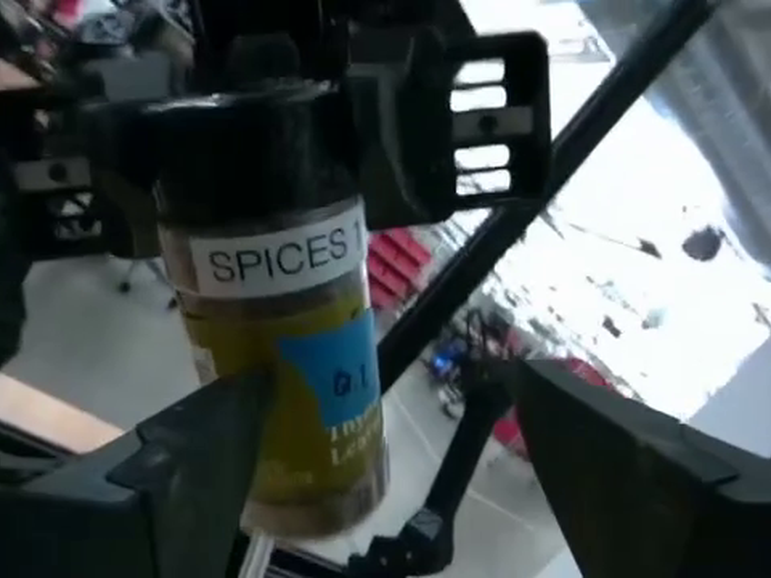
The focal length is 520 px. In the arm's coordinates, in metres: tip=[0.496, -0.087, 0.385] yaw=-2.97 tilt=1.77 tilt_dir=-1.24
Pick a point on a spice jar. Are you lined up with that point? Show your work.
Spice jar: pixel (288, 373)
Where the gripper would land, going straight down: (338, 450)
Error right in the image ≈ -0.019 m
Error up in the image ≈ -0.003 m
Image right, in the arm's axes = (cos(yaw), sin(yaw)) = (cos(-2.97), sin(-2.97)) = (-0.985, -0.171)
Image up, in the arm's axes = (-sin(yaw), cos(yaw)) = (0.171, -0.985)
Move = error right · image right + error up · image up = -0.019 · (-0.985, -0.171) + (-0.003) · (0.171, -0.985) = (0.018, 0.006) m
New position = tip + move = (0.496, -0.087) + (0.018, 0.006) = (0.514, -0.081) m
Distance to move = √(0.018² + 0.006²) = 0.019 m
Lined up (within 0.02 m)? 0.019 < 0.02, so yes
